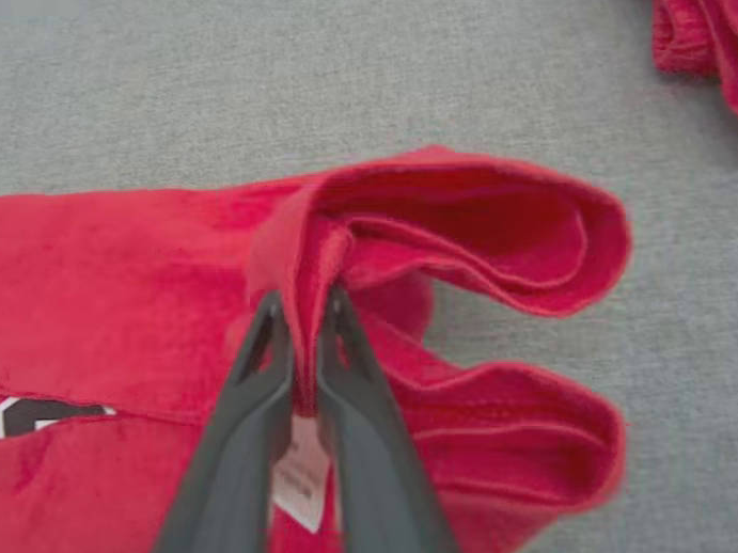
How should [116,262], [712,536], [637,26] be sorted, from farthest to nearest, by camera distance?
[637,26], [116,262], [712,536]

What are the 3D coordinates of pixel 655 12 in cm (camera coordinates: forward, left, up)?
(21.2, -10.7, 10.0)

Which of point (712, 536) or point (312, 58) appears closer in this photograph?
point (712, 536)

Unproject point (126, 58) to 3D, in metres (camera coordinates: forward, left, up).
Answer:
(0.239, 0.117, 0.107)

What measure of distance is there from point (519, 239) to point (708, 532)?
9.5 centimetres

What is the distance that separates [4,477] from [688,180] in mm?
246

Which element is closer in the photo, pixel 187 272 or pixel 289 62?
pixel 187 272

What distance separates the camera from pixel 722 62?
18.7 centimetres

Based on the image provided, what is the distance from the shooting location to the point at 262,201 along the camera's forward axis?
0.180m

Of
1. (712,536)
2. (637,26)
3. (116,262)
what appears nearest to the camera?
(712,536)

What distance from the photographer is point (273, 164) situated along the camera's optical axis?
204mm

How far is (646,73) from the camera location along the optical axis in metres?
0.212

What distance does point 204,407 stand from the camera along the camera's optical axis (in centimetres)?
15.4

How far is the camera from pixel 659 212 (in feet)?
0.614

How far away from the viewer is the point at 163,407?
0.513 feet

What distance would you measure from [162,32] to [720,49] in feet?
0.747

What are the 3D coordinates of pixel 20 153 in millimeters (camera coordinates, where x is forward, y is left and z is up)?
(217, 158, 56)

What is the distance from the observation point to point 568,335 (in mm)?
173

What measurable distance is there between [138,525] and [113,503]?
1.1cm

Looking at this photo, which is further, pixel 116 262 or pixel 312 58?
pixel 312 58

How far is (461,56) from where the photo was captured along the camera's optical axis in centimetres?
22.2

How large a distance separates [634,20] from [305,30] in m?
0.135

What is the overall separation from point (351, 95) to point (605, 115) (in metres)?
0.094
